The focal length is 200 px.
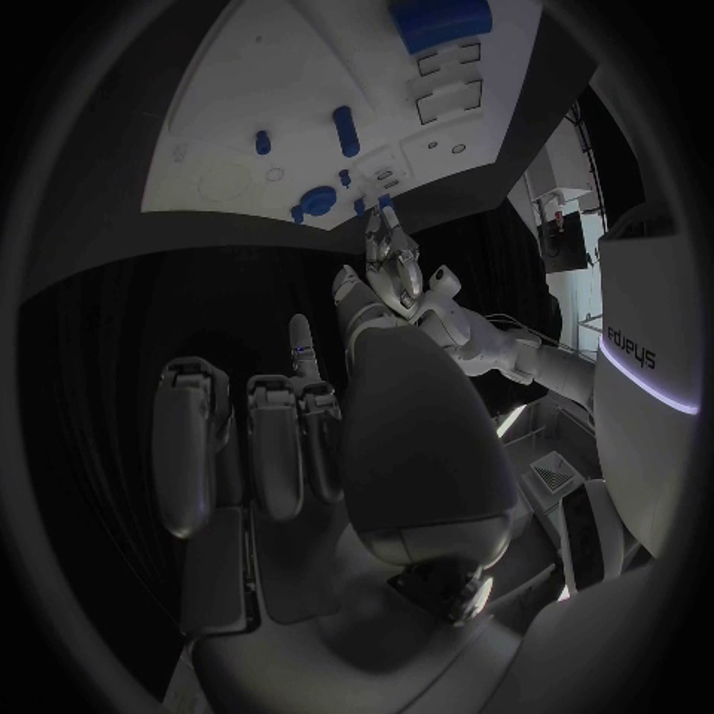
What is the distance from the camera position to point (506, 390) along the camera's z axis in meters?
1.189

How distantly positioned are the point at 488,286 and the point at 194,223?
1.445 meters

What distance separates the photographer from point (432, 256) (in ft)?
3.448

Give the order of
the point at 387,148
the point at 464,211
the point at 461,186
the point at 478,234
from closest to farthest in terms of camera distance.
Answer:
the point at 387,148 < the point at 461,186 < the point at 464,211 < the point at 478,234

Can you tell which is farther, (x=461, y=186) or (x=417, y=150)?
(x=461, y=186)

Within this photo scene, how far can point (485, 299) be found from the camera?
3.631ft

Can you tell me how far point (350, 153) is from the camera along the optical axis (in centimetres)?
14.1

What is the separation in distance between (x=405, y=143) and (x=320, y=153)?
113 millimetres

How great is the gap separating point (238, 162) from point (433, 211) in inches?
21.64

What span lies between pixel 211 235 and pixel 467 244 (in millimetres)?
1309

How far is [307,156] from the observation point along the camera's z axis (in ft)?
0.632

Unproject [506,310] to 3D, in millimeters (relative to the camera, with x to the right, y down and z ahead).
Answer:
(1061, -252, 1120)

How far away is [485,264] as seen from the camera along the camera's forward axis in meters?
1.079

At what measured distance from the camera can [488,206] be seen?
510 millimetres

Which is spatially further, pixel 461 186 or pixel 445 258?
pixel 445 258

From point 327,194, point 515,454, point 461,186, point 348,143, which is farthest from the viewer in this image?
point 515,454

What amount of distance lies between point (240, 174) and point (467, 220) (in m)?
1.330

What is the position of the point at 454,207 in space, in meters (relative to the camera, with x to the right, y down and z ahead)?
(0.313, -0.365, 0.502)

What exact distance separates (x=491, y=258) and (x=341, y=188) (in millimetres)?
1265

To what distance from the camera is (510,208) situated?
1045mm

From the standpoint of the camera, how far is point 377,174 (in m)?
0.263

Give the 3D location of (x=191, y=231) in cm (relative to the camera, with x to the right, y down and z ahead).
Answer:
(-25.0, -15.5, 22.5)

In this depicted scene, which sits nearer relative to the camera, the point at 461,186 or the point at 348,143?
the point at 348,143
